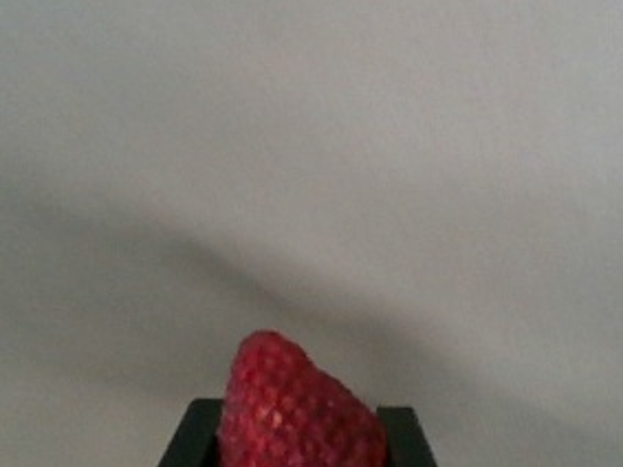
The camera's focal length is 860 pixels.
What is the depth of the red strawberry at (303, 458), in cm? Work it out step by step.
Real size ≈ 2.7 cm
Endpoints: (219, 458), (388, 458)
Apparent size = 388 - 219 = 169 px
Distance = focal length * real size / apparent size = 860 * 2.7 / 169 = 13.7 cm
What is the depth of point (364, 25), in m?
0.172
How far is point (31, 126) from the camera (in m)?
0.179
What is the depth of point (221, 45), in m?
0.174
